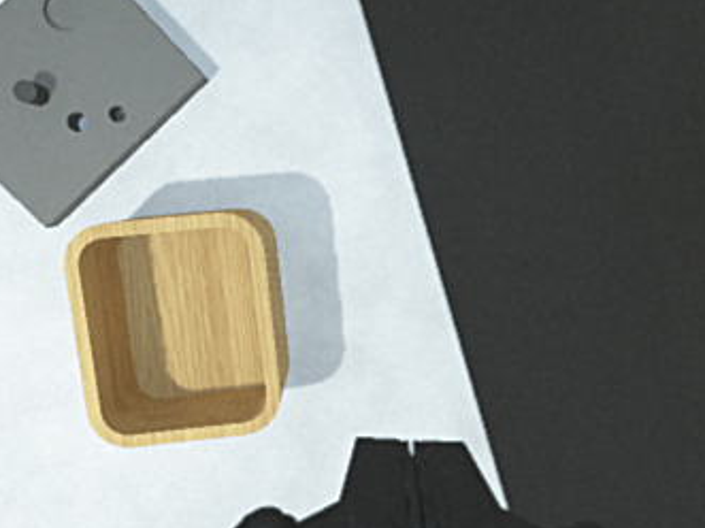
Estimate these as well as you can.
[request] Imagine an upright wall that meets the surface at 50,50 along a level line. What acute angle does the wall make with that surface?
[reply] 90 degrees
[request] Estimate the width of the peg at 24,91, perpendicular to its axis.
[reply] 0.014 metres
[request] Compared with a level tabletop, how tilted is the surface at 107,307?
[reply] 90 degrees
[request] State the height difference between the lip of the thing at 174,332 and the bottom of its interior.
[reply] 0.059 metres
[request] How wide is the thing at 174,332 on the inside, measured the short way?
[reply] 0.100 metres
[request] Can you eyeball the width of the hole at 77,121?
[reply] 0.013 metres
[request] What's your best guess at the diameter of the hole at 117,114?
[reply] 0.011 metres
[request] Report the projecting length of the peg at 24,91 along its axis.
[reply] 0.016 metres
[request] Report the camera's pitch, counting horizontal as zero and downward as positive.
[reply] 82 degrees
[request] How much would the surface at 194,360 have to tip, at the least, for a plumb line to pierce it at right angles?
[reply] 0 degrees
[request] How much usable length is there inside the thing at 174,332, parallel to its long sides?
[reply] 0.122 metres
